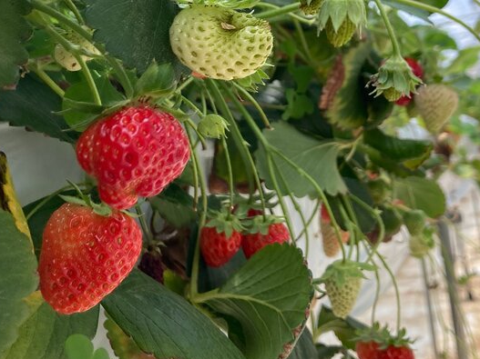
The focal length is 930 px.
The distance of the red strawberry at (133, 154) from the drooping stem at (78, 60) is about 4.9 cm.
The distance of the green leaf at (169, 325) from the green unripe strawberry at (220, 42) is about 12.8 cm.
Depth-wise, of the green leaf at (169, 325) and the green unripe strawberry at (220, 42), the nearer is the green unripe strawberry.
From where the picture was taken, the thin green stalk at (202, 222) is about 45.7 cm away.
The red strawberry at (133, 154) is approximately 3.7 cm in width.
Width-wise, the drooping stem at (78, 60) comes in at 0.2 cm.
